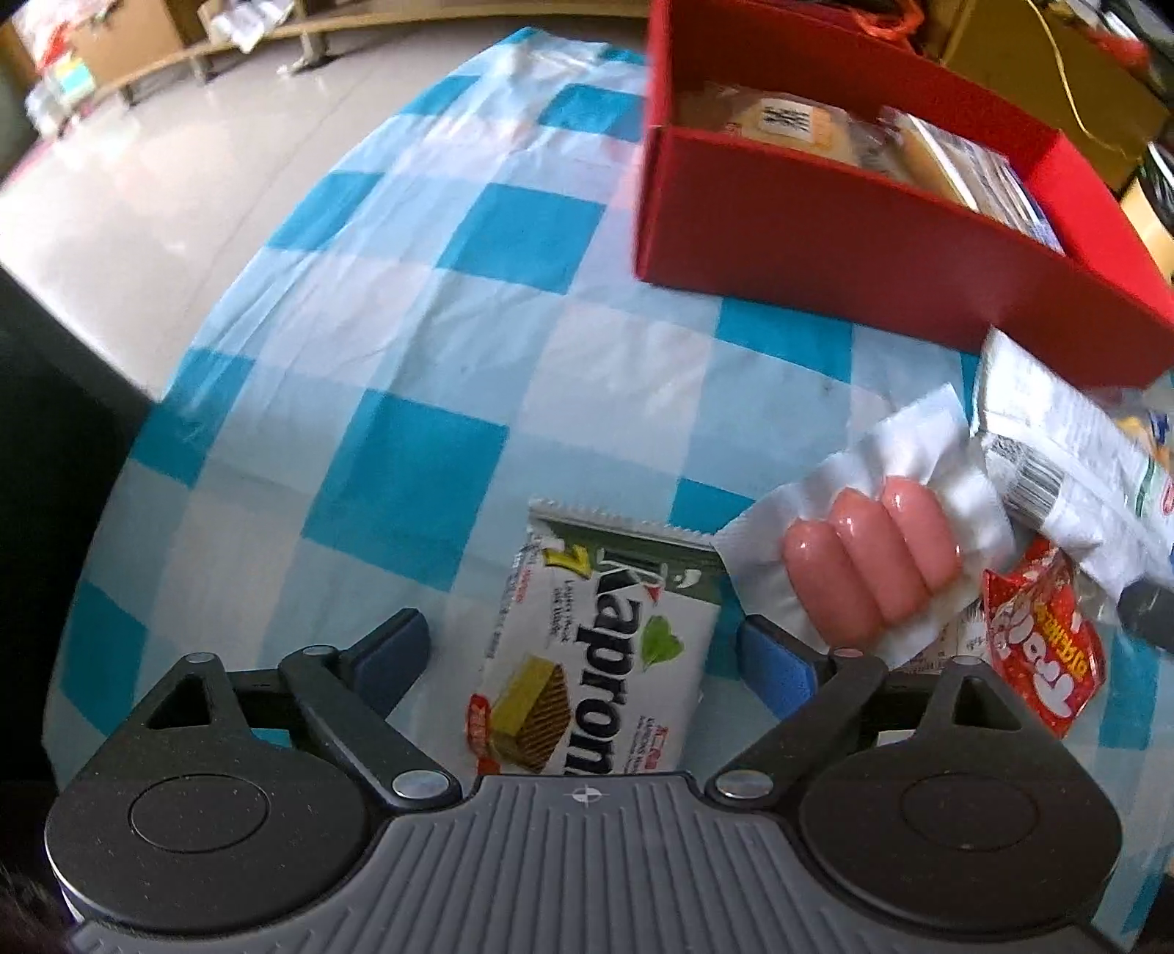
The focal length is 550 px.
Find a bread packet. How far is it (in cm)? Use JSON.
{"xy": [609, 607], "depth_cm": 14.1}
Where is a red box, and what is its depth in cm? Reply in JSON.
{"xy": [735, 216], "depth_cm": 15.4}
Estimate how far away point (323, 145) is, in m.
0.64
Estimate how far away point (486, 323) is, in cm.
18.7
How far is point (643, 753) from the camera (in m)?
0.13
